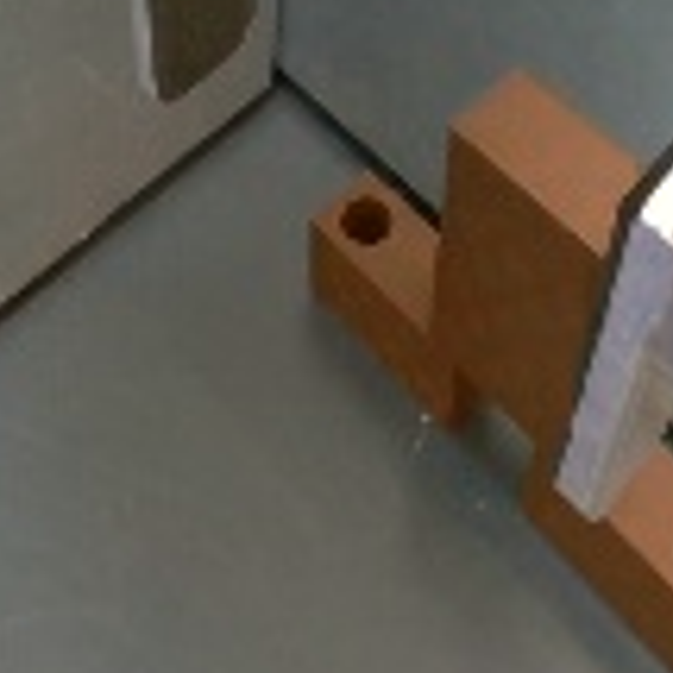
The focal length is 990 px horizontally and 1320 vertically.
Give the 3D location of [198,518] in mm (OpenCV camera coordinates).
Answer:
(-48, 48, 339)

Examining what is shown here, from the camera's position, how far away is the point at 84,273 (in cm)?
39.5

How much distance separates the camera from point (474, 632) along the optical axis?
319 millimetres

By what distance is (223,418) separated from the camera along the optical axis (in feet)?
1.184

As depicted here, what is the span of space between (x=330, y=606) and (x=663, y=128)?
0.177 meters

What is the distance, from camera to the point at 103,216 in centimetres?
40.0

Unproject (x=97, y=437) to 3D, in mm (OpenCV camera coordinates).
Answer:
(-87, 28, 355)

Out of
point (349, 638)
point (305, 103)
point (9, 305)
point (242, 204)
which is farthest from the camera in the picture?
point (305, 103)

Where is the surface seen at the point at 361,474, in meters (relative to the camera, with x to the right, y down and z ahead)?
(0.009, 0.037, 0.349)

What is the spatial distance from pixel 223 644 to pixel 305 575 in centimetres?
3.3

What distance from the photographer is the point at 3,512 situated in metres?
0.338

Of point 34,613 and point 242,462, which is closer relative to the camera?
point 34,613

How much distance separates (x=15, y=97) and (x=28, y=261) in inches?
1.84

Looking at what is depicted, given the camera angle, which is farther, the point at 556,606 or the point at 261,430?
the point at 261,430

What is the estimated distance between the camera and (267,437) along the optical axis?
0.357 m

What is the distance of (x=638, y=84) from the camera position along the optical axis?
0.368 meters

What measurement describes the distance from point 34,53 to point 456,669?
23.5cm

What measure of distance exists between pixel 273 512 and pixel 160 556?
1.59 inches

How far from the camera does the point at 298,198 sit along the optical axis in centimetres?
41.9

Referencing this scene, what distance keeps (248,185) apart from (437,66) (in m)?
0.087

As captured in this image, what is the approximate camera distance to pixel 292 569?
32.9 cm

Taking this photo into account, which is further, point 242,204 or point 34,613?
point 242,204

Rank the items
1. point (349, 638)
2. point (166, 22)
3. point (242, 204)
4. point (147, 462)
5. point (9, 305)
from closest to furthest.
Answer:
point (166, 22) → point (349, 638) → point (147, 462) → point (9, 305) → point (242, 204)
